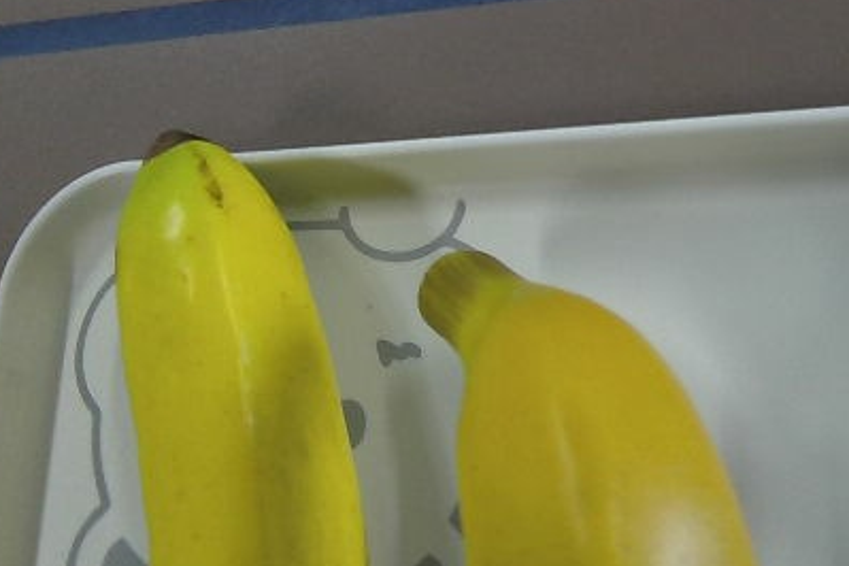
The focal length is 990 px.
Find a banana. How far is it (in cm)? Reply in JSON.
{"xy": [605, 533], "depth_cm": 12.3}
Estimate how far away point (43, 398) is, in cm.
23.9
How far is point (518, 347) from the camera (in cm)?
14.8
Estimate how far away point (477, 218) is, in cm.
22.0
